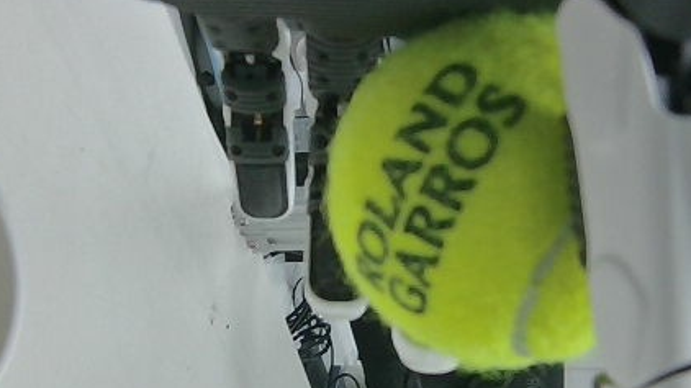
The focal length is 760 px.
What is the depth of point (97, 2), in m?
0.488
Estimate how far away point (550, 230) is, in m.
0.100
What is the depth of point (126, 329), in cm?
53.4
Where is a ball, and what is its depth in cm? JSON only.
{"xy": [460, 194], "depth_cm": 10.0}
